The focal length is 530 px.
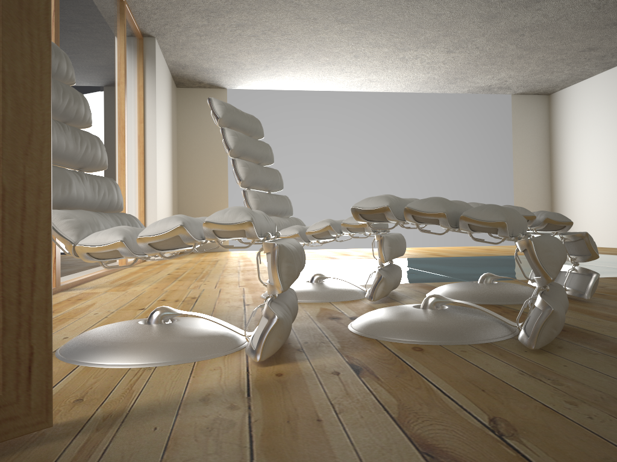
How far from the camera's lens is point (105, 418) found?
952 mm

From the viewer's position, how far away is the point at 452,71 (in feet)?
24.0

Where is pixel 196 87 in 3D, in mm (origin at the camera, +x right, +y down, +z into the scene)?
(-1661, -1897, 7937)

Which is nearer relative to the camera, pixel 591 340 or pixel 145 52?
pixel 591 340

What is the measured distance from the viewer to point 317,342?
156cm

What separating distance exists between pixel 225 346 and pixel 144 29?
196 inches

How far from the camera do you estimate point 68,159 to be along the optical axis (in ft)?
5.27

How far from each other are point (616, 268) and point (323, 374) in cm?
352

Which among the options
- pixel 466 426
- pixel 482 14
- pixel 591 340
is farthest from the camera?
pixel 482 14

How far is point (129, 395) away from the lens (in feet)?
3.56

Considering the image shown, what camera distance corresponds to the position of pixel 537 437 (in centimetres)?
84

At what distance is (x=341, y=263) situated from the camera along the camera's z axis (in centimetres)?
499

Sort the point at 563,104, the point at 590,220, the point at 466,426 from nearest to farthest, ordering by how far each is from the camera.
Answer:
1. the point at 466,426
2. the point at 590,220
3. the point at 563,104

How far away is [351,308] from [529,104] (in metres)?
7.65

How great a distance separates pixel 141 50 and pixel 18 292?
216 inches

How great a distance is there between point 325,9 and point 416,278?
3013 mm

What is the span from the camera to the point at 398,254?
2.50 metres

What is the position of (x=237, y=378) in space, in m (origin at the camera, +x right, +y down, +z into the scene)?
(-0.16, 0.37, 1.20)

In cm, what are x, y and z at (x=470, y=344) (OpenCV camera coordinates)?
(46, 36, 150)

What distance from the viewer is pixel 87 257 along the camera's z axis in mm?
1335

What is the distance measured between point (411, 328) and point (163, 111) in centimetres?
551

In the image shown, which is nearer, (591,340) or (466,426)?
(466,426)
